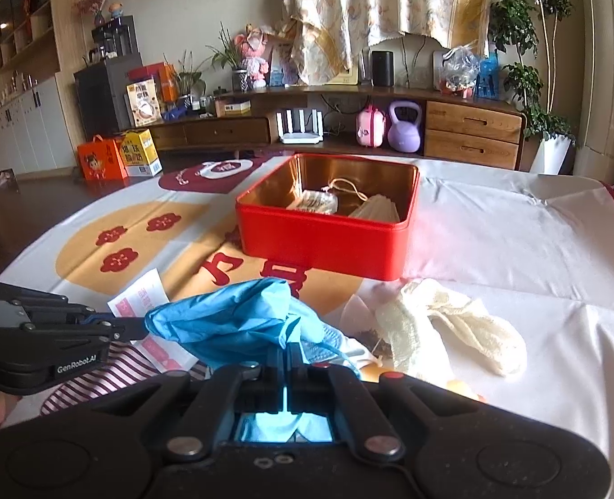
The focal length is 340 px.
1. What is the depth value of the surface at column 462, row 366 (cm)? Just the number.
23.8
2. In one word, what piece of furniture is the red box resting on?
Table
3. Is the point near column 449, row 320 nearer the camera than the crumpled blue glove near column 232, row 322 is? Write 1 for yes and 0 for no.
0
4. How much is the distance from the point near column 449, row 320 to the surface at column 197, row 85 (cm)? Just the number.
240.1
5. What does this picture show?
A black gripper holds crumpled blue material over a cloth-covered table with an open red box on it, in a room with wooden furniture and plants behind.
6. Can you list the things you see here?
There is a red box, crumpled blue material, a cream-coloured cloth item, striped fabric, a black gripper, a purple kettlebell, plants, a white router and wooden cabinets.
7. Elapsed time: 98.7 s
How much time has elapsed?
The elapsed time is 98.7 seconds.
